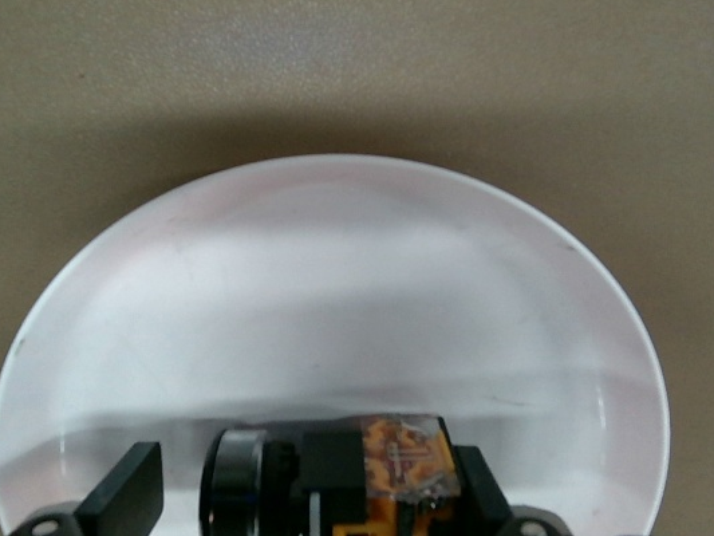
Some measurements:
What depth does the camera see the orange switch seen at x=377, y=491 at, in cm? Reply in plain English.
The distance between the lens and the orange switch seen at x=377, y=491 is 12.5 cm.
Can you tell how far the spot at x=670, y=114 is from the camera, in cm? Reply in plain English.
Seen from the camera, the spot at x=670, y=114 lies at a depth of 13.7 cm.
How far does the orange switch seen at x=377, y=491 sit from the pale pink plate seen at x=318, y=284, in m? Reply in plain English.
A straight line from the pale pink plate seen at x=318, y=284 to the orange switch seen at x=377, y=491 would be 0.055 m long.
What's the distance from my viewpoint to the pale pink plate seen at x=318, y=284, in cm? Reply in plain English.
In camera coordinates, the pale pink plate seen at x=318, y=284 has a depth of 14.3 cm.
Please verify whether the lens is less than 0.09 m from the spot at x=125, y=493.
no
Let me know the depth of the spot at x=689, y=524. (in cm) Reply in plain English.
The spot at x=689, y=524 sits 17.6 cm from the camera.
